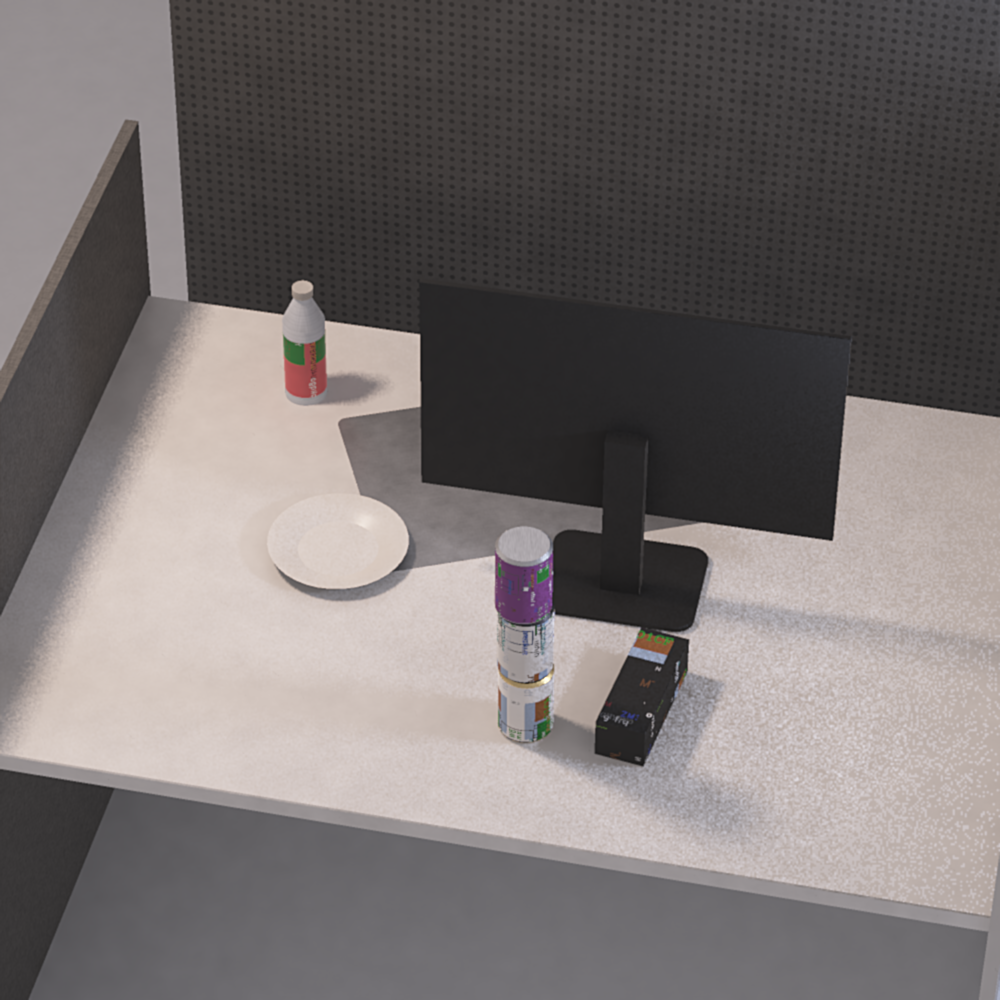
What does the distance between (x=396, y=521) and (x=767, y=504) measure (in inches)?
21.76

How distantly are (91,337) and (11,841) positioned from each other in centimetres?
73.3

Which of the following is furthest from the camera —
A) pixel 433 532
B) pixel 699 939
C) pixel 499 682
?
pixel 699 939

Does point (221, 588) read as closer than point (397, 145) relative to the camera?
Yes

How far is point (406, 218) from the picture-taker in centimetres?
573.6

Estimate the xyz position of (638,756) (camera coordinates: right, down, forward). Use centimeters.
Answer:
(18.2, 33.8, 487.4)

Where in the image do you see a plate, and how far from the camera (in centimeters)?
[337, 541], 520.2 centimeters

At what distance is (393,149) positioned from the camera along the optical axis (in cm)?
565.2

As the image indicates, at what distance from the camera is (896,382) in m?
5.741

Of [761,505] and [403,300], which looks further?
[403,300]

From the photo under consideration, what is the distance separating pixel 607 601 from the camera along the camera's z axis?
5105mm

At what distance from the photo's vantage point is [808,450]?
16.126 ft

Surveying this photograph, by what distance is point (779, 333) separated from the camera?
4.794 metres

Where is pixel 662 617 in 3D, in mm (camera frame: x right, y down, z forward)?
(223, 161, 5082)

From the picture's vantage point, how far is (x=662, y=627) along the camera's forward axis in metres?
5.071

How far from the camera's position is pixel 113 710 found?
16.262 ft

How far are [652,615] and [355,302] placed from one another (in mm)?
1015

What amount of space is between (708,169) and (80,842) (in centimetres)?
140.9
